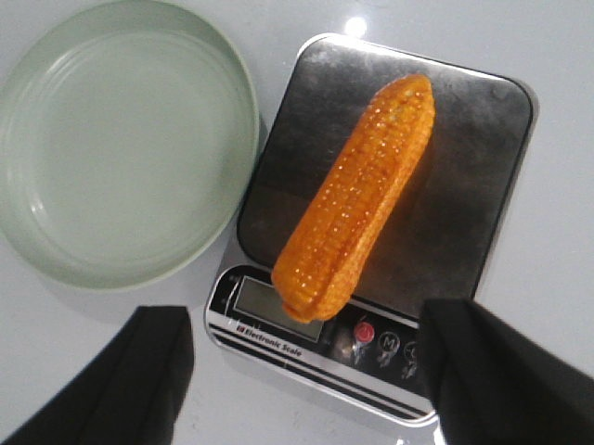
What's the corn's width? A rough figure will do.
~4 centimeters
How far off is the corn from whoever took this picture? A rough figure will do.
~22 centimeters
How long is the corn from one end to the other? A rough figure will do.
~14 centimeters
